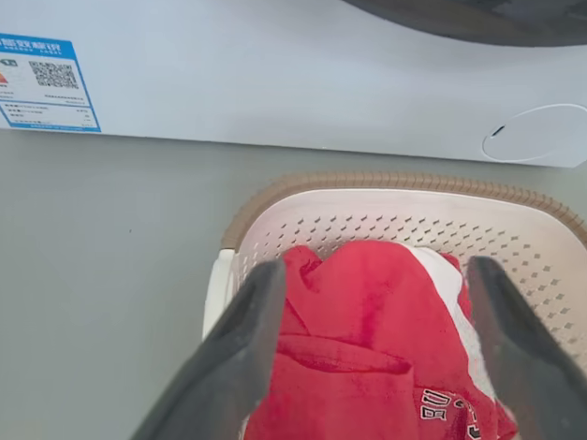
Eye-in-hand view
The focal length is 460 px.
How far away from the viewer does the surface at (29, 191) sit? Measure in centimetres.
40.6 cm
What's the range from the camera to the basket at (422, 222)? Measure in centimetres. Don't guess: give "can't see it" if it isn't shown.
35.5 cm
